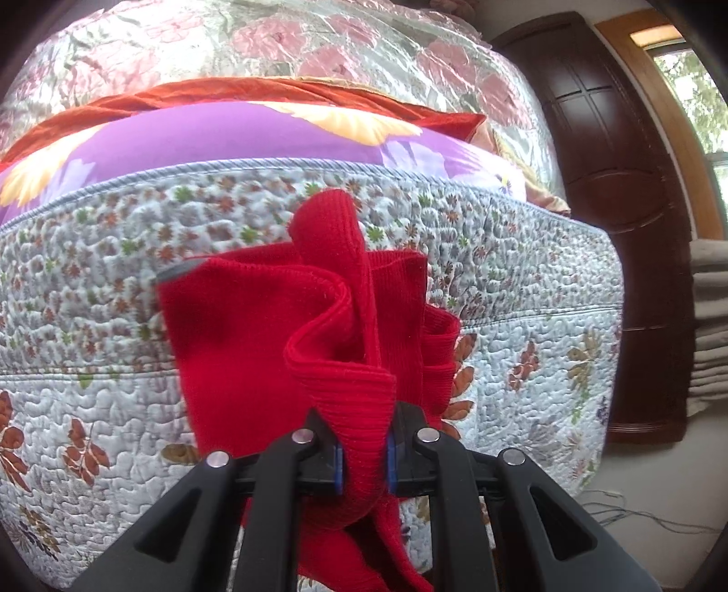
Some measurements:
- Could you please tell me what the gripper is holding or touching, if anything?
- A piece of red ribbed fabric
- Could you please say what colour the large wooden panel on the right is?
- The wooden panel is dark reddish-brown.
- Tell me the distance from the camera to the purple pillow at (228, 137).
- 16.7 cm.
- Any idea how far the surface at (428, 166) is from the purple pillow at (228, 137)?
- 17.9 cm.
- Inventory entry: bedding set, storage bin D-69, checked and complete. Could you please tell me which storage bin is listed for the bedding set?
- The bedding set is listed in storage bin D-69.
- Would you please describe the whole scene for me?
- A dark two-fingered gripper is pinching a folded red garment or cloth on a bed with a quilted, leaf-and-flower patterned cover. Behind it are a purple floral item, some orange-red fabric and a shiny cover with pink flowers. To the right are a dark brown wooden panel, a window and some cables on the floor.
